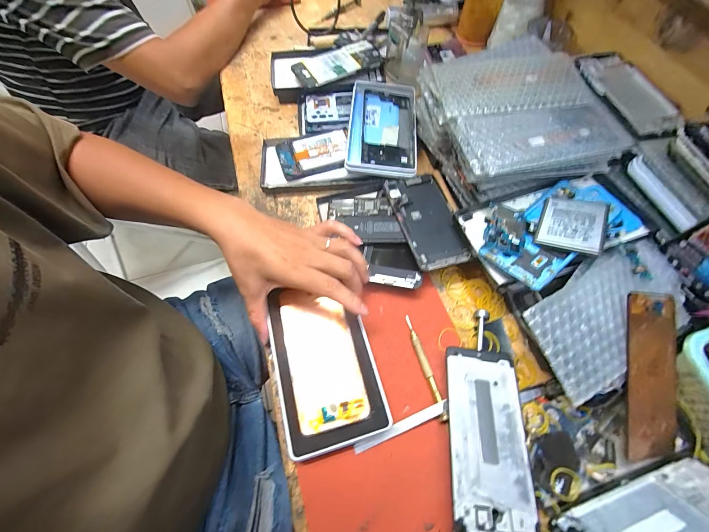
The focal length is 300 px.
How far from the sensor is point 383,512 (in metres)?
0.27

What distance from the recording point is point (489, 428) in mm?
282

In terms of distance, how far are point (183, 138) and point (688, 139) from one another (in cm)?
84.7

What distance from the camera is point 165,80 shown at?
487 millimetres

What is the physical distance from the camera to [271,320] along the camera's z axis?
1.081 feet

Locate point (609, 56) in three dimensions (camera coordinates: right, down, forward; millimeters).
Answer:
(354, -293, 417)

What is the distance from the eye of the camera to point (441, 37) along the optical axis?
585 millimetres

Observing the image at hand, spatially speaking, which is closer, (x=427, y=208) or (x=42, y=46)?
(x=427, y=208)

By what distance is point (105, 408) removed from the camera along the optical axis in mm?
244

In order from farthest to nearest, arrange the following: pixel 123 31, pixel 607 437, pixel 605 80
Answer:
1. pixel 123 31
2. pixel 605 80
3. pixel 607 437

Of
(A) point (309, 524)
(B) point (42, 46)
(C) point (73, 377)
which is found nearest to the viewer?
(C) point (73, 377)

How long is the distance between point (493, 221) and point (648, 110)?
0.25 metres

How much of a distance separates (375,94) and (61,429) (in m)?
0.53

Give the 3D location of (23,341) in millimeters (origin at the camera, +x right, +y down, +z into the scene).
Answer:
(-224, 51, 202)

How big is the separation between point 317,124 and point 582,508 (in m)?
0.55

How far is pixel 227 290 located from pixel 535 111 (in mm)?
496

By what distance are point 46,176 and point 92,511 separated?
29.7 centimetres

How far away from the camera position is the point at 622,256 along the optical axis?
298 millimetres

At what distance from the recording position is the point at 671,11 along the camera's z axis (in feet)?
1.15

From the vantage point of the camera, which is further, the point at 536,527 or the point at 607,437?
the point at 607,437

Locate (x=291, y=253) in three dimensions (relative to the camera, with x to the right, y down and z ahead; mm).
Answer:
(-65, -13, 306)

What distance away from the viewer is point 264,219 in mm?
325

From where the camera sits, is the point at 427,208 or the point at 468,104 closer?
the point at 468,104
